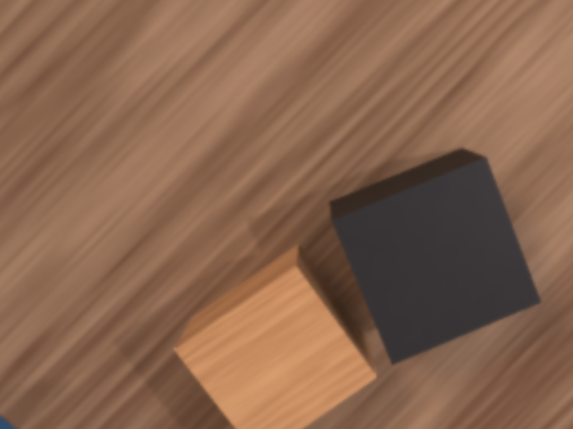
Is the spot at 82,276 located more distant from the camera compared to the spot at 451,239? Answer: yes
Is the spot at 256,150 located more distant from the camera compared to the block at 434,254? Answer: yes
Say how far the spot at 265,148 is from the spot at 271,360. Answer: Measured point to point, the spot at 265,148 and the spot at 271,360 are 3.1 in apart.
